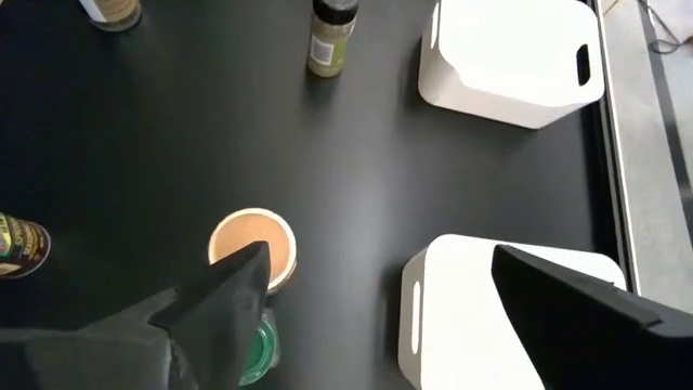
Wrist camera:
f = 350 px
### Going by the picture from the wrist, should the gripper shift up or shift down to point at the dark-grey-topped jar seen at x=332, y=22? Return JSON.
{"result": "up"}

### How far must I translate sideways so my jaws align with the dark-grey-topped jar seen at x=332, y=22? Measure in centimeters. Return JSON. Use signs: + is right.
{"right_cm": -3.1}

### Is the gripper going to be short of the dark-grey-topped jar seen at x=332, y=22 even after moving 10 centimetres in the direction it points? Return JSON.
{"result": true}

